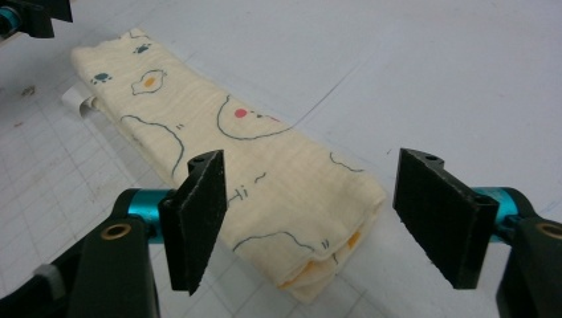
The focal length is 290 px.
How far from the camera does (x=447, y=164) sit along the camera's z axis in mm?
152

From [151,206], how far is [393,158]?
0.429 ft

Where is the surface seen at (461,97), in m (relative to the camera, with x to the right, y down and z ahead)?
(0.110, -0.037, 0.173)

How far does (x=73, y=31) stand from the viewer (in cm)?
37.8

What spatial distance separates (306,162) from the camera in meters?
0.152

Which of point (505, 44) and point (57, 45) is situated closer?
point (505, 44)

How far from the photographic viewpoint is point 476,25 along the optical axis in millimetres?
203

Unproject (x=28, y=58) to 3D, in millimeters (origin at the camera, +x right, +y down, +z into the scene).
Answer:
(-319, -126, 362)

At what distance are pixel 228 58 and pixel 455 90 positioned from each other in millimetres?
177

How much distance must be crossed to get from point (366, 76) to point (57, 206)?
23.9 cm

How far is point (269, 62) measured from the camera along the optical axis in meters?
0.235

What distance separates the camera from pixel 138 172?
203 mm

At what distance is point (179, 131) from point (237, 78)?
0.250 ft

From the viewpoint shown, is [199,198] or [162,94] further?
[162,94]

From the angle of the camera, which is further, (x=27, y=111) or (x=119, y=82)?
(x=27, y=111)

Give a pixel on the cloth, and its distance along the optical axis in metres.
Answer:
(312, 219), 0.130 metres

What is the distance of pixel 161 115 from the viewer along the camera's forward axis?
0.195 m

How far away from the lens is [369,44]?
218 millimetres
